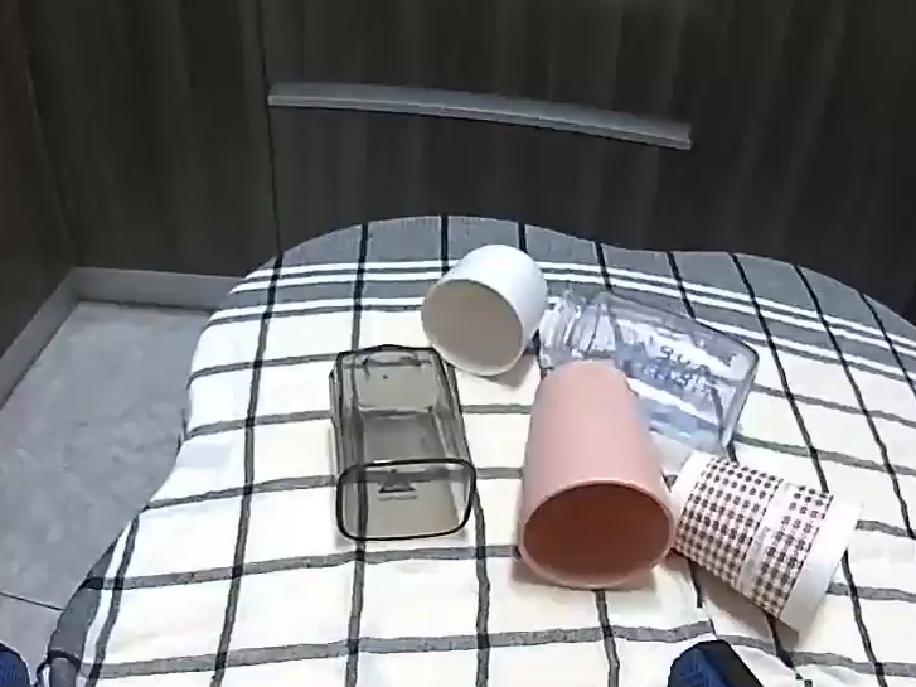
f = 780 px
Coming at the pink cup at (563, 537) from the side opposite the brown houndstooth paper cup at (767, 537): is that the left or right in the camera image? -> Left
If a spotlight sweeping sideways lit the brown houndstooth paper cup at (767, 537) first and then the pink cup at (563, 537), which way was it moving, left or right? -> Left
